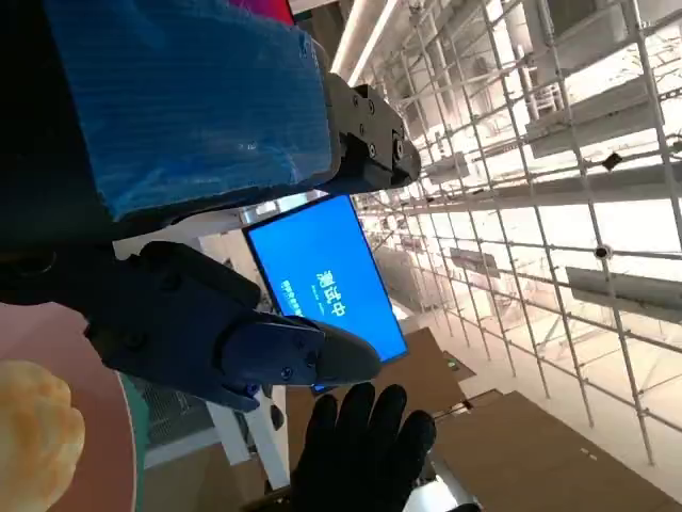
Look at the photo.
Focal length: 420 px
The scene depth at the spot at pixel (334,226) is 1.35 meters.
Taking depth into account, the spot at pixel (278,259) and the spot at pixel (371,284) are 0.31 meters apart.
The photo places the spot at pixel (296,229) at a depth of 1.33 meters.
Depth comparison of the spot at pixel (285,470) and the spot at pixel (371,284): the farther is the spot at pixel (371,284).
